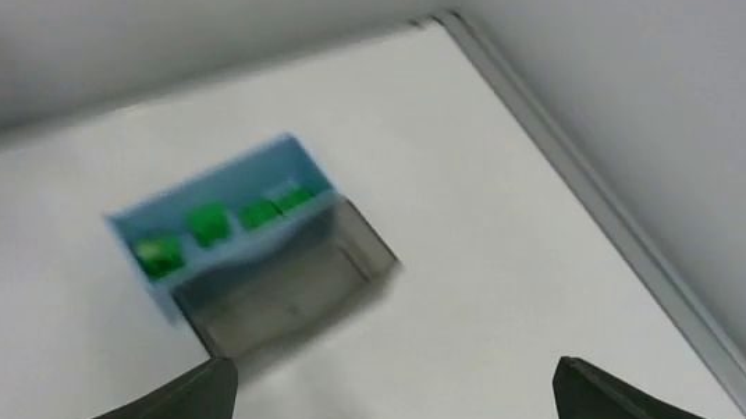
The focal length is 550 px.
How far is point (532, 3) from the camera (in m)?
0.606
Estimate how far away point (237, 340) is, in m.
0.455
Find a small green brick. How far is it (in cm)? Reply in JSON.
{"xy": [206, 223], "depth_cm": 46.0}
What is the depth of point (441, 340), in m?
0.483
